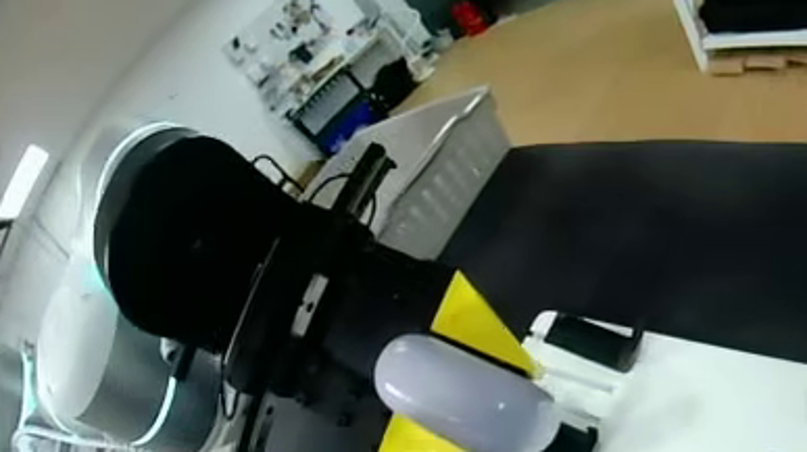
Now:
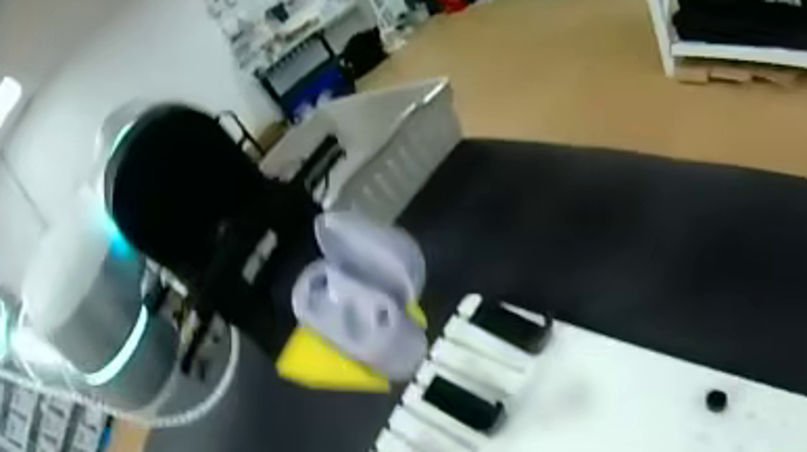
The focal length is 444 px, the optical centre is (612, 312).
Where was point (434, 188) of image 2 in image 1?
[487, 202]
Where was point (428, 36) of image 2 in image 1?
[455, 60]
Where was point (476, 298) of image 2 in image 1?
[551, 316]
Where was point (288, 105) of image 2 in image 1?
[324, 143]
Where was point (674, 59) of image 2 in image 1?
[706, 53]
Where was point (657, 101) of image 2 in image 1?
[696, 95]
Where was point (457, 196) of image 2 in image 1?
[513, 208]
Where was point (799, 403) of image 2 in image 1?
out of view
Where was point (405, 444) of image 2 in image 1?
out of view
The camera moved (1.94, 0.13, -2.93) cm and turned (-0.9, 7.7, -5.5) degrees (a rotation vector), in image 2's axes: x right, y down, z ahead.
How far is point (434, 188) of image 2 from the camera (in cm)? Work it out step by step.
Match in image 1: (487, 202)
Lens distortion: too large to triangulate
Depth by eye ~ 43.5 cm
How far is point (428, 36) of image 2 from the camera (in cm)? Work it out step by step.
Match in image 1: (455, 60)
Lens distortion: too large to triangulate
Depth by eye ~ 315.5 cm
